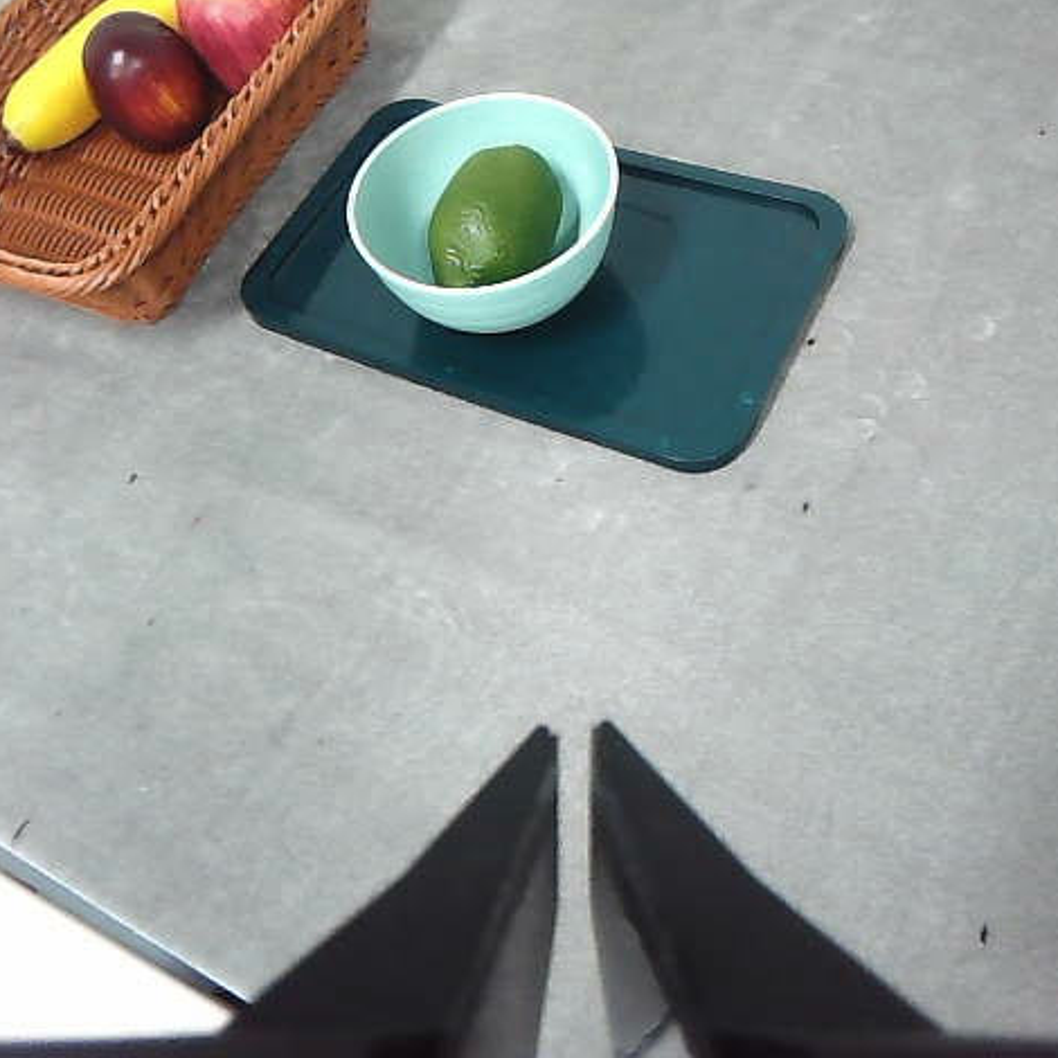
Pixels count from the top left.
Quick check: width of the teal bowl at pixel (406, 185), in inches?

4.6 in.

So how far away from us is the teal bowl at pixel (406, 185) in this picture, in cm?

46.4 cm.

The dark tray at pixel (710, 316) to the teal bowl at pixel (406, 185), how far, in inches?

5.9 in.

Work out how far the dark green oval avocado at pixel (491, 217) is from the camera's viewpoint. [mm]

438 mm.

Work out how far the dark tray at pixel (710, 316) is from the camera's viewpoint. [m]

0.459 m.

